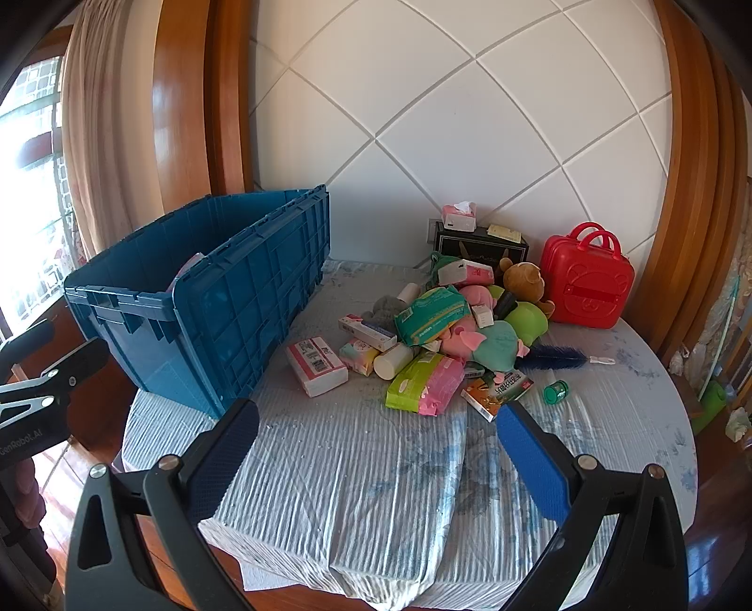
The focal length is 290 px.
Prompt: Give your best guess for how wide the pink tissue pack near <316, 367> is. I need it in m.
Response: About 0.086 meters.

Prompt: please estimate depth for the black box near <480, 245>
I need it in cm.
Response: The camera is 75.6 centimeters from the black box near <480, 245>.

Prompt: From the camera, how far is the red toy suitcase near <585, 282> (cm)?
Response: 60.7 centimeters or so.

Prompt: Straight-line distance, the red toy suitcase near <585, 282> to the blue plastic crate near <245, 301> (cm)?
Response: That's roughly 77.6 centimeters.

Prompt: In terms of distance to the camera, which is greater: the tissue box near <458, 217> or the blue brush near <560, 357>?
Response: That would be the tissue box.

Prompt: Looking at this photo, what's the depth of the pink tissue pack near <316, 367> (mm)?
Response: Roughly 522 millimeters from the viewpoint.

